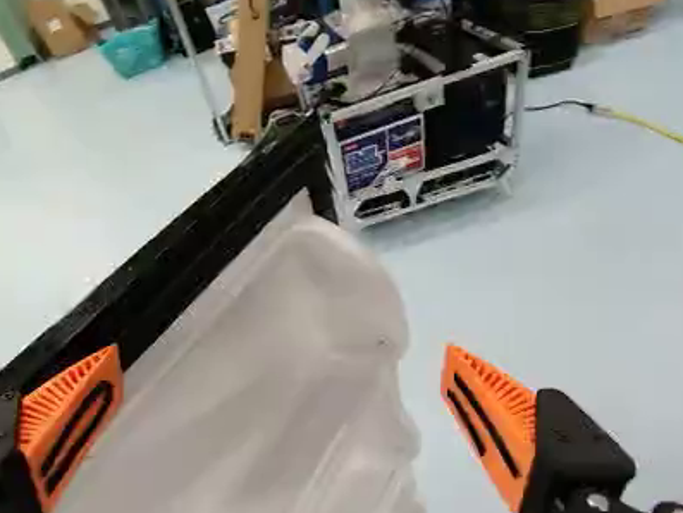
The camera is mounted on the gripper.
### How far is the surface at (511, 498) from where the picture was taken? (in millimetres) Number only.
135

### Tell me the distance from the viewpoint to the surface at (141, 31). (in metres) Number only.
3.364

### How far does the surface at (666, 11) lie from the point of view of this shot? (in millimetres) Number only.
2271

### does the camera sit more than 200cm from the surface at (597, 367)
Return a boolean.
False

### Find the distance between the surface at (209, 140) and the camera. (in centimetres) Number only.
220.3

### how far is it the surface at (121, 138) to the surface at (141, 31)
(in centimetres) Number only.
149.5

